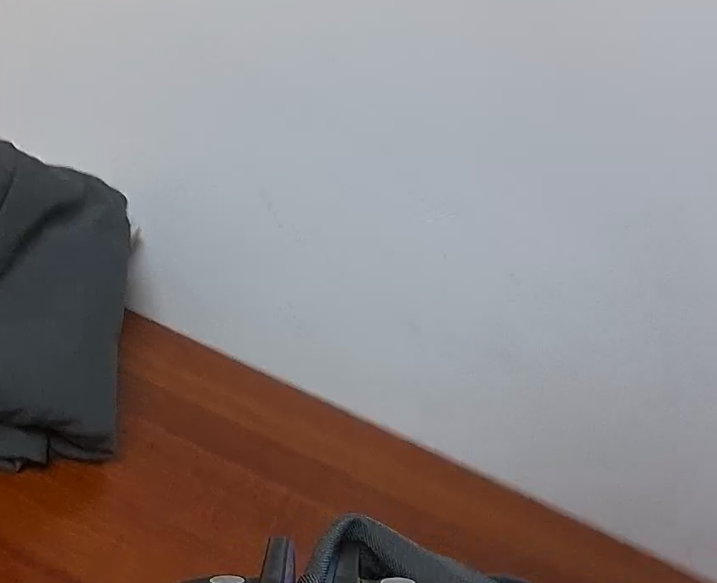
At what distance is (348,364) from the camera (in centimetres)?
66.7

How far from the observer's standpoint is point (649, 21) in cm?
51.2

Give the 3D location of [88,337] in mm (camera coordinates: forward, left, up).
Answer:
(455, 208, -31)

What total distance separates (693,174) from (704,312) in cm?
14.2

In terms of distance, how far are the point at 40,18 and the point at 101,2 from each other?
3.20 inches

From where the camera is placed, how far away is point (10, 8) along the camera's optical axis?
59.7 centimetres

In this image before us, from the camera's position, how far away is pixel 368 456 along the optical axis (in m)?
0.619

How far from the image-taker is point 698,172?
54.4cm

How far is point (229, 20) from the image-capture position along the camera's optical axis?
57.5 cm

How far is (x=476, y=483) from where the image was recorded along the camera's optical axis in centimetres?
65.4

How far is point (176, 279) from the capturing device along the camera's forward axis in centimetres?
67.0

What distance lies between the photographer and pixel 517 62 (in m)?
0.548

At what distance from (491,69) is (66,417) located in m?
0.467

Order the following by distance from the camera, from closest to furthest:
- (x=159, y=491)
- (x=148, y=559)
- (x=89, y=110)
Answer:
(x=148, y=559), (x=159, y=491), (x=89, y=110)

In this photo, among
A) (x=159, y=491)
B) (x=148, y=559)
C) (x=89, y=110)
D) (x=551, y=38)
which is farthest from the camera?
(x=89, y=110)

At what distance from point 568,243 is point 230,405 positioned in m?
0.367

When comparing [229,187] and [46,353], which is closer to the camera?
[46,353]

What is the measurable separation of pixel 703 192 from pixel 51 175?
0.589 meters

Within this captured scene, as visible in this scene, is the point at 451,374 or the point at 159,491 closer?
the point at 159,491

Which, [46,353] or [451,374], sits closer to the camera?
[46,353]

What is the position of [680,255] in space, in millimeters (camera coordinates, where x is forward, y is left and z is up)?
(572, -320, 48)

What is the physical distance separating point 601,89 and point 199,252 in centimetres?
43.6

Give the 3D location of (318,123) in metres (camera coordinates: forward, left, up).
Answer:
(0.595, 0.036, 0.163)
